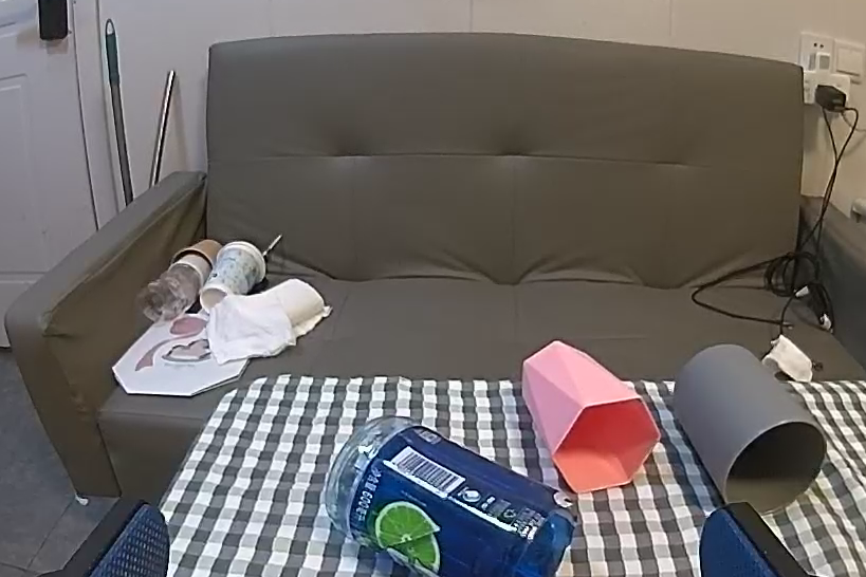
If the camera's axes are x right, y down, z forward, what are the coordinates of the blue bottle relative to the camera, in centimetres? 1.6, 8.8, 27.2
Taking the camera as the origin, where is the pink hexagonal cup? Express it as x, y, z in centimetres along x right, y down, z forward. 10.2, 6.9, 38.6
